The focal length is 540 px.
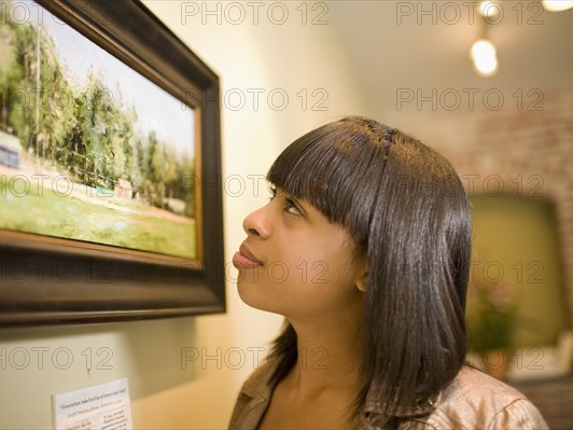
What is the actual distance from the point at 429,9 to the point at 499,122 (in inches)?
69.3

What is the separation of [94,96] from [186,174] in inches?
14.0

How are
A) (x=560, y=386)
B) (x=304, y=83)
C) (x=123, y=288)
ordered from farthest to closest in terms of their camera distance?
1. (x=560, y=386)
2. (x=304, y=83)
3. (x=123, y=288)

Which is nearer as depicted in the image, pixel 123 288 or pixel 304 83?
pixel 123 288

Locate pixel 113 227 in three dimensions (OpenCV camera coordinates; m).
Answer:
(-0.31, 0.02, 0.97)

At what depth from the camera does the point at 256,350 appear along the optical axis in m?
1.72

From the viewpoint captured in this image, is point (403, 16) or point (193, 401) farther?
point (403, 16)

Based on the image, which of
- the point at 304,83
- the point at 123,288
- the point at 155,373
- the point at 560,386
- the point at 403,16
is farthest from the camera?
the point at 560,386

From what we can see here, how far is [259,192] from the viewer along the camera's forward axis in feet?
5.90

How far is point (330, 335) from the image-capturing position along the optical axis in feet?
3.70

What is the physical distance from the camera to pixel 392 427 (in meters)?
0.99

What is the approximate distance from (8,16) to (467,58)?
3.05m

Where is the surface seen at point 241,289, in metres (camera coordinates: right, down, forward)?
(-0.09, 0.15, 1.09)

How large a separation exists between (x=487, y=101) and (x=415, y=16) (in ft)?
5.18

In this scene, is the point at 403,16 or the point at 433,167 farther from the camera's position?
the point at 403,16

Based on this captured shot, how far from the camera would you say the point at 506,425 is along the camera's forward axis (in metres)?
0.88

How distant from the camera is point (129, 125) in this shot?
1.06 m

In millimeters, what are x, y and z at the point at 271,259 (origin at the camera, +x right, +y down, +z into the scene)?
(-28, 86, 1058)

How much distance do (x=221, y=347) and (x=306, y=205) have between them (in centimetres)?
59

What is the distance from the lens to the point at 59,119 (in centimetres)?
85

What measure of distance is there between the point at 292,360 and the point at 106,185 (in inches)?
25.5

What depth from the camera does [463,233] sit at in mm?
1063

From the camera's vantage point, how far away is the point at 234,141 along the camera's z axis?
161 cm
